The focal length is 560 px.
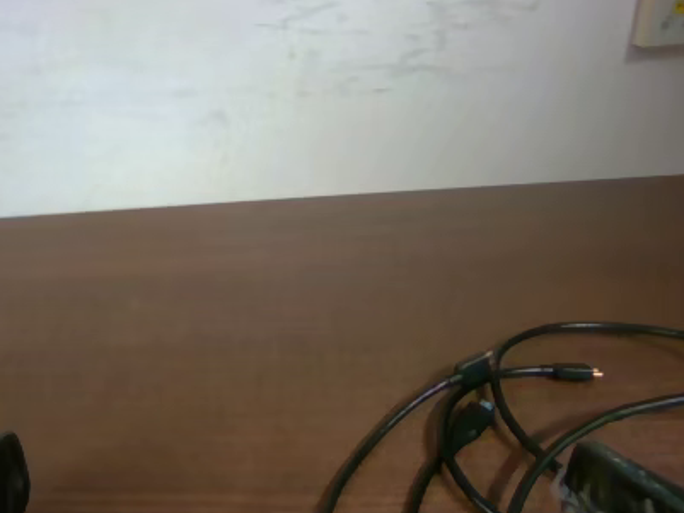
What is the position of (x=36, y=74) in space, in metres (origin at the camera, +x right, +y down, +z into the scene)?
(-0.309, -0.185, 0.538)

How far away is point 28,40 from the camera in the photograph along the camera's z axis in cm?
52.2

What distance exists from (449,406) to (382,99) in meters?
0.352

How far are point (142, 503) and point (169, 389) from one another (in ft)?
0.286

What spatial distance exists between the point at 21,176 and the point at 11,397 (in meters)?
0.326

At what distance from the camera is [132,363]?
37.8 centimetres

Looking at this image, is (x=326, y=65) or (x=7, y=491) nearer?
(x=7, y=491)

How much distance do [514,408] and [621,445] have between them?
0.057m

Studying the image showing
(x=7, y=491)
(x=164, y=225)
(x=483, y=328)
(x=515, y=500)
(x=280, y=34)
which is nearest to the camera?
(x=7, y=491)

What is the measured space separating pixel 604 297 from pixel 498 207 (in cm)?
17.6

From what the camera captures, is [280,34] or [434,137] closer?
[280,34]

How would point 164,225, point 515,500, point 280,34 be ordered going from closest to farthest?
point 515,500 < point 280,34 < point 164,225

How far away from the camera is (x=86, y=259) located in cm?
51.6

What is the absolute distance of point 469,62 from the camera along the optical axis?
1.847 feet

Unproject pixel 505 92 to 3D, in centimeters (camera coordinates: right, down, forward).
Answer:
(16.5, -16.6, 57.9)

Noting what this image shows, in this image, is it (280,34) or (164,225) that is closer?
(280,34)

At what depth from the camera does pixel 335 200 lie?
0.616m

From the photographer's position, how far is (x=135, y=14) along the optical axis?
520 millimetres

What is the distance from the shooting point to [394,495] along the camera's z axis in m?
0.282

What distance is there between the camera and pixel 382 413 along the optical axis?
332 millimetres

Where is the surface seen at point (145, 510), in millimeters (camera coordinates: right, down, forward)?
(-102, 132, 275)

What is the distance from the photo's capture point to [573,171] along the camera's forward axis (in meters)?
0.626

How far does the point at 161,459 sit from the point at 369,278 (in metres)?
0.227
